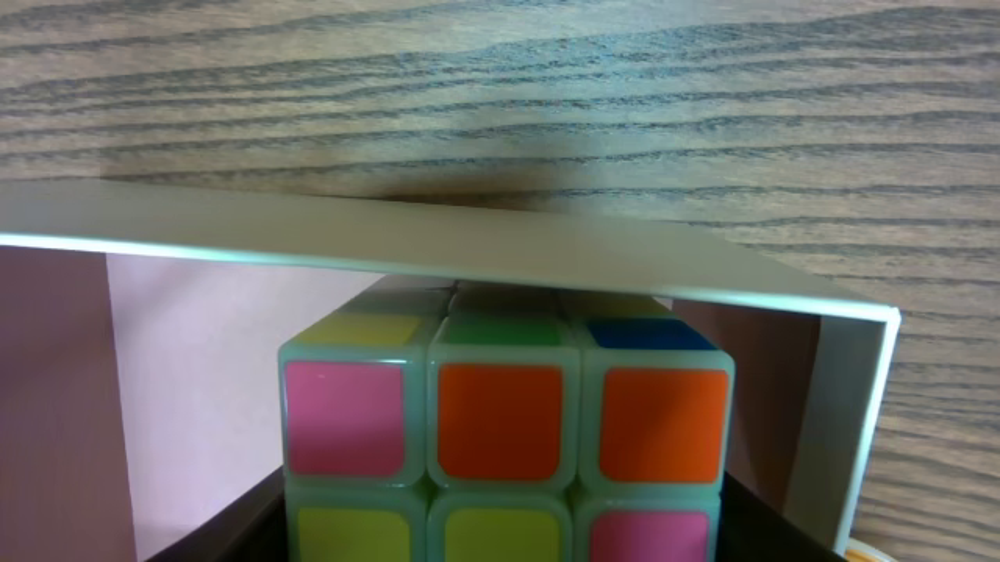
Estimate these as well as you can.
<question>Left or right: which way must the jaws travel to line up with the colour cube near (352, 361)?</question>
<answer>left</answer>
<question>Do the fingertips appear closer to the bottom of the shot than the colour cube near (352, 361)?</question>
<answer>yes</answer>
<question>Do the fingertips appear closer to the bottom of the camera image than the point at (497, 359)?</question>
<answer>yes</answer>
